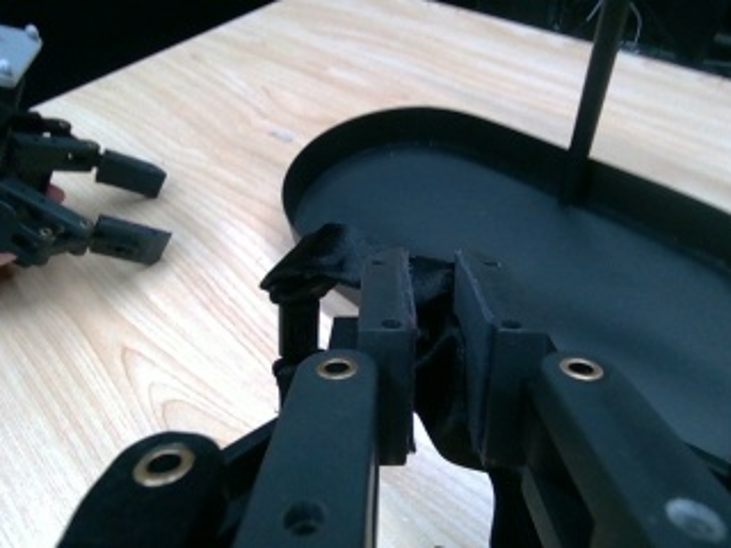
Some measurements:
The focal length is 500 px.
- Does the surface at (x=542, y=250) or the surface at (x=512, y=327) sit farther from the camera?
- the surface at (x=542, y=250)
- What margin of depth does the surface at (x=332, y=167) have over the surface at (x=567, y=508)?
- 0.290 meters
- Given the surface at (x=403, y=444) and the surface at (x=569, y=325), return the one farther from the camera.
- the surface at (x=569, y=325)
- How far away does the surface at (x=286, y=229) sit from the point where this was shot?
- 0.322 meters
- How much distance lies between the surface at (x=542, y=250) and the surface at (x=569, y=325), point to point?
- 0.053 meters
